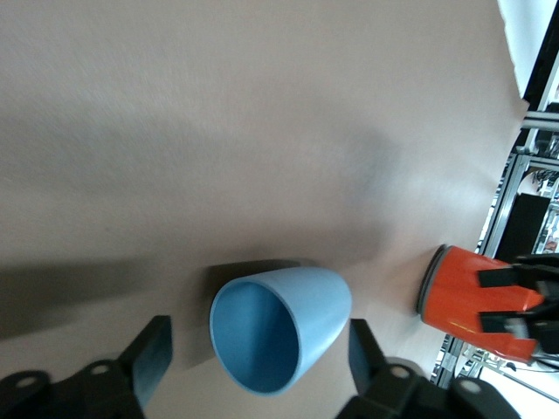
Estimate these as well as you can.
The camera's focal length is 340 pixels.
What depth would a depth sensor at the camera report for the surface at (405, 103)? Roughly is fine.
Its depth is about 381 mm.
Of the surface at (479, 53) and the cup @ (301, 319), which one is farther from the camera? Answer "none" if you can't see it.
The surface at (479, 53) is farther.
